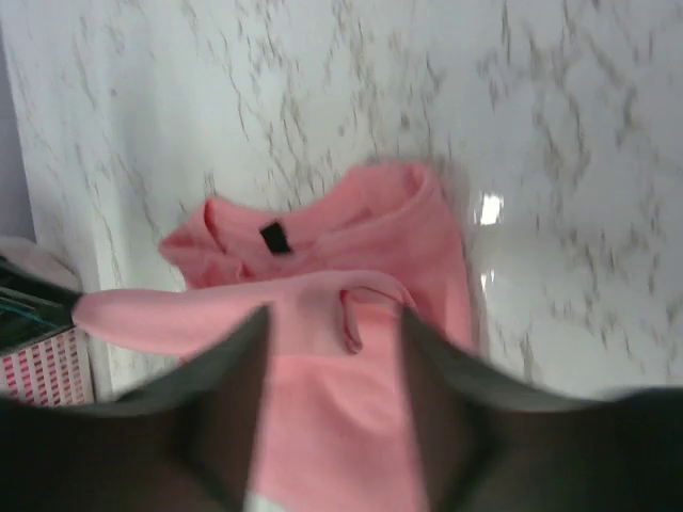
What's the 3D distance point x=75, y=176 to the shirt @ x=406, y=235 in centimeters? Return JSON.
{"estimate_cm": 42.6}

Which object has the greater depth, the shirt @ x=406, y=235 or point x=324, y=84? Return JSON.
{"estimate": "point x=324, y=84"}

Tell me which of point x=370, y=106 and point x=177, y=404 is more distant from the lens. Return JSON.
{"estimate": "point x=370, y=106"}

If I drew a straight line from point x=370, y=106 to point x=231, y=43, how long would it be in centimeters? Return JSON.
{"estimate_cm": 11.4}

